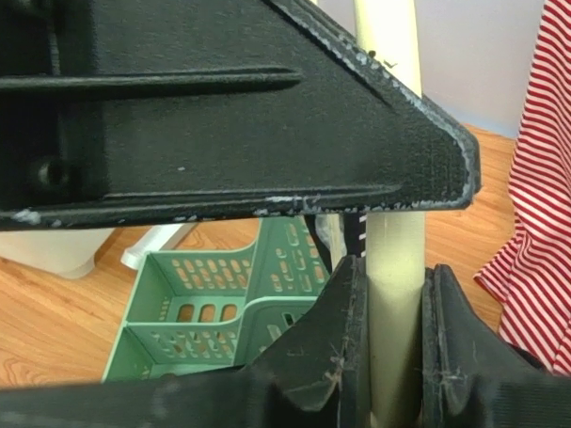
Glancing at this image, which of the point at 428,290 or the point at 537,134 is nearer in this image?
the point at 428,290

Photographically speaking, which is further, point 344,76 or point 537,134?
point 537,134

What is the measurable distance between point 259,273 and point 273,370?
1.787 feet

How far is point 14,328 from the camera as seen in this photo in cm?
72.8

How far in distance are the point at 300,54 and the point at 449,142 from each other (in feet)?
0.098

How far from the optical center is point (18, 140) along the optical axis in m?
0.112

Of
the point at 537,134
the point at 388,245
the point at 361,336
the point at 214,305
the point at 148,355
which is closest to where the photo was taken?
the point at 361,336

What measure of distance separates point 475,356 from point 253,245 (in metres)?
0.532

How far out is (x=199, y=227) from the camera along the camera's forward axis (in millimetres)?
772

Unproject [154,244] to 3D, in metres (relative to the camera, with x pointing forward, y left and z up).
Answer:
(0.740, 0.145, -0.034)

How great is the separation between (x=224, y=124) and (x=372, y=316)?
1.91 inches

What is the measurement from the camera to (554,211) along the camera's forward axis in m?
0.575

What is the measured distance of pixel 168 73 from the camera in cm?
11.1

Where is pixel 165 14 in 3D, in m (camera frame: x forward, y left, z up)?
(0.111, 0.020, 0.035)

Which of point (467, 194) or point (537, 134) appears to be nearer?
point (467, 194)

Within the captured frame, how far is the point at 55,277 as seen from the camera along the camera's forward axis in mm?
763

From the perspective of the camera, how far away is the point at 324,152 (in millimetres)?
108

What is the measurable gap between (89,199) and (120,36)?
0.099 ft

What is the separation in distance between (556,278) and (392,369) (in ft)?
1.726

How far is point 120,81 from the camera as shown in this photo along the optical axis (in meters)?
0.109

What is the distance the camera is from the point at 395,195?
0.105 metres

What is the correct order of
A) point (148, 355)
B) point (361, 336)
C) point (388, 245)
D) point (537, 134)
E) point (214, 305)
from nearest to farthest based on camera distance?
1. point (361, 336)
2. point (388, 245)
3. point (537, 134)
4. point (148, 355)
5. point (214, 305)

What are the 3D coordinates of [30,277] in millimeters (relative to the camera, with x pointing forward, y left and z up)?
(770, 288, -74)
